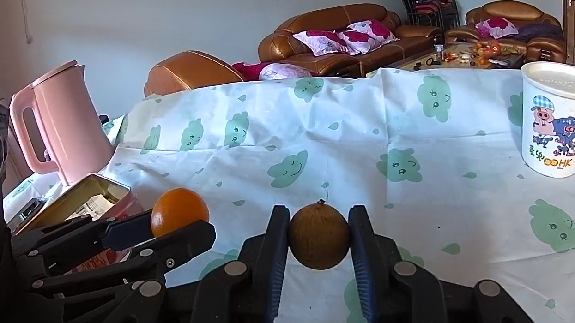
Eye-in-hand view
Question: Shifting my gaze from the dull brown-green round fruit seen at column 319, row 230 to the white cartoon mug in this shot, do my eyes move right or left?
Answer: right

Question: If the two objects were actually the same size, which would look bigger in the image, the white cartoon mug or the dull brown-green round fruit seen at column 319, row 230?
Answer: the dull brown-green round fruit

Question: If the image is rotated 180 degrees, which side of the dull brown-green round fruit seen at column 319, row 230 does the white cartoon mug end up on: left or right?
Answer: left

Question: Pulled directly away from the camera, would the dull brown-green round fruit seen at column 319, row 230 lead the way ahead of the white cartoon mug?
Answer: no

